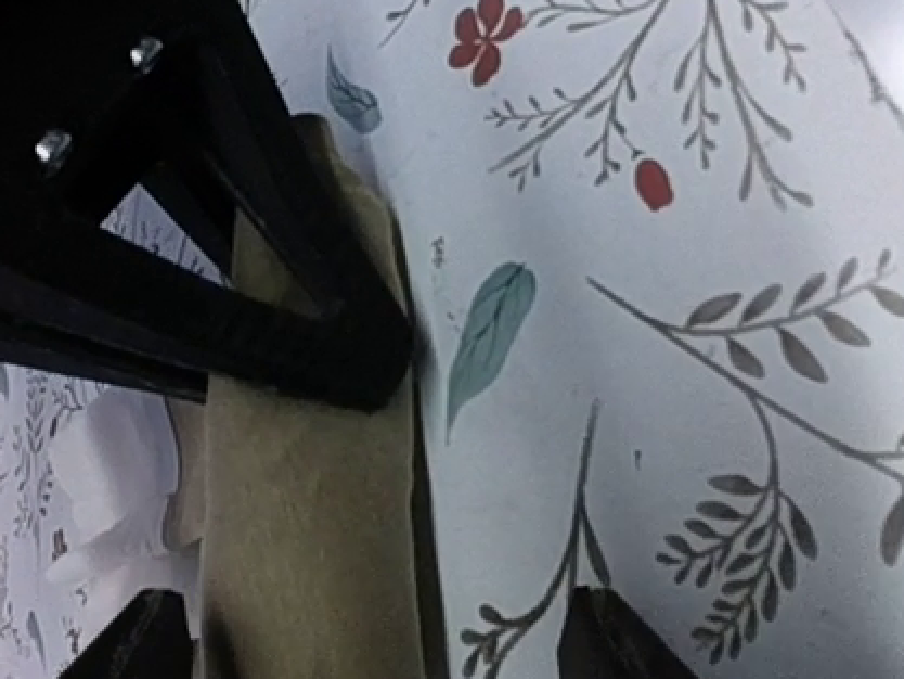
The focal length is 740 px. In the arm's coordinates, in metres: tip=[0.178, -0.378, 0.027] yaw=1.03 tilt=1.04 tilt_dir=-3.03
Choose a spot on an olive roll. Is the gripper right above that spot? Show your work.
Olive roll: at (317, 569)
Spot straight below the gripper: (483, 606)
Gap right in the picture ≈ -0.010 m
Gap up in the picture ≈ 0.008 m
Picture right, in the arm's axes = (cos(yaw), sin(yaw)) = (cos(1.03), sin(1.03)) = (0.515, 0.857)
Picture up, in the arm's axes = (-sin(yaw), cos(yaw)) = (-0.857, 0.515)
Move = gap right * picture right + gap up * picture up = -0.010 * (0.515, 0.857) + 0.008 * (-0.857, 0.515) = (-0.012, -0.004) m
Target = tip + move = (0.178, -0.378) + (-0.012, -0.004) = (0.166, -0.382) m
Length of the move = sqrt((-0.012)^2 + (-0.004)^2) = 0.013 m
Lined up (within 0.02 m)? 0.013 < 0.02, so yes
